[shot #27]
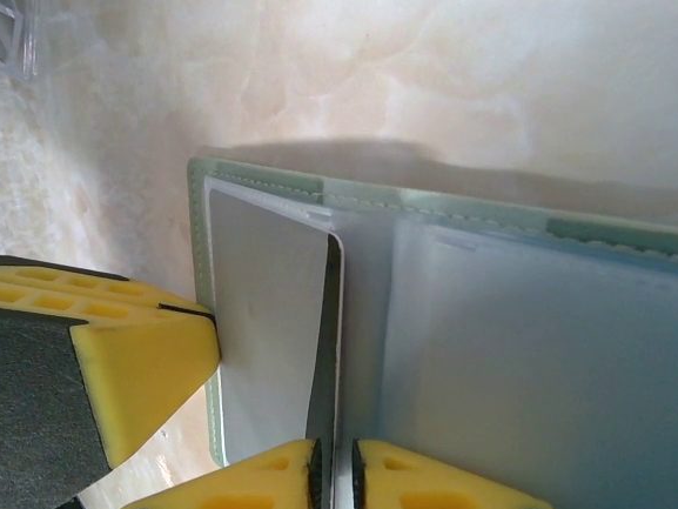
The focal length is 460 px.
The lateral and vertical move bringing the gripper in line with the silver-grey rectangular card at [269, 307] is 1.7cm left and 1.7cm up.
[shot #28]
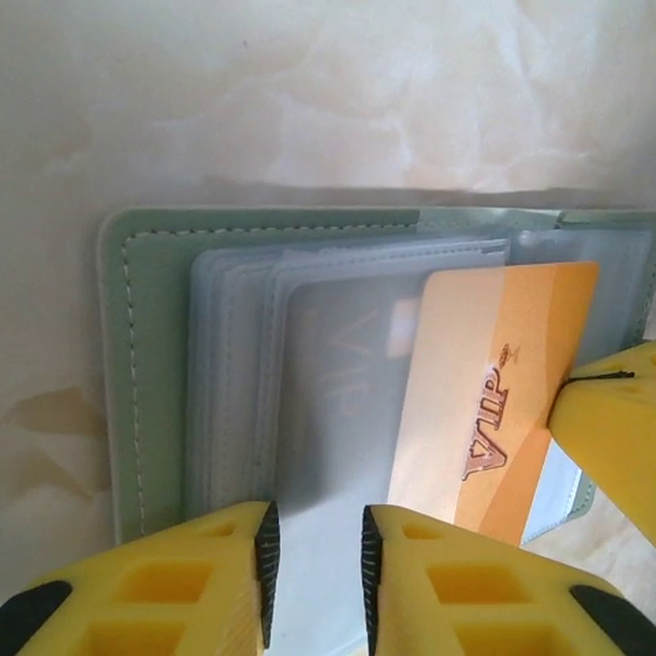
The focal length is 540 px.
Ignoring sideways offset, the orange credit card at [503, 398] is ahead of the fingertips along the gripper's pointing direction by 3.4cm.
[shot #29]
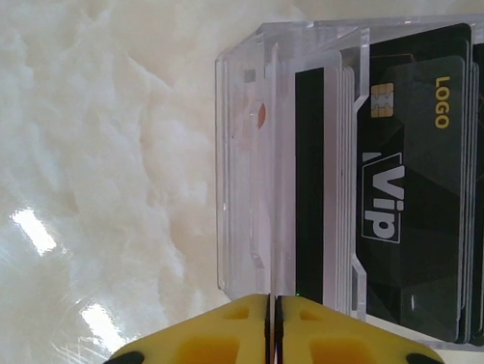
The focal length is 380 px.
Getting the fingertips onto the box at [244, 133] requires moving 1.3cm left, 2.0cm up and 7.5cm forward.
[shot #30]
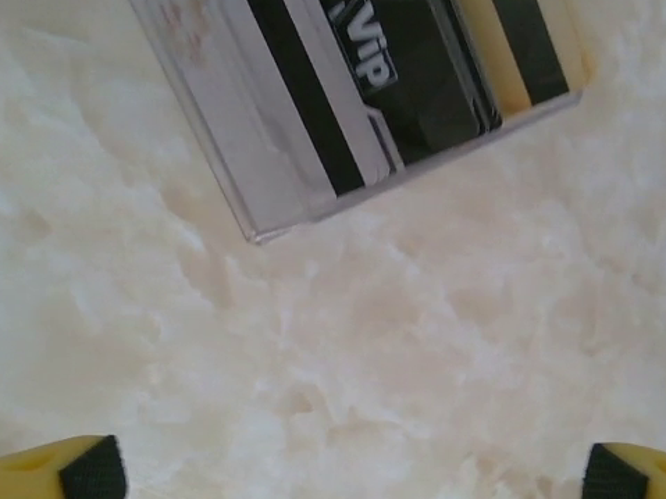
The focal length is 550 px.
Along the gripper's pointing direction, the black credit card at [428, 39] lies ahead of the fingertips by 11.7cm.
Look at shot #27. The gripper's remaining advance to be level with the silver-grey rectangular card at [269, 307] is 3.5cm.
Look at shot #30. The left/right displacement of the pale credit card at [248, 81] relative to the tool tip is 3.6cm left.
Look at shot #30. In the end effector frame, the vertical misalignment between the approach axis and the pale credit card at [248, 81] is 4.7cm up.
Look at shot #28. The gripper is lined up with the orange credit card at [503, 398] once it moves 4.2cm right and 0.5cm up.
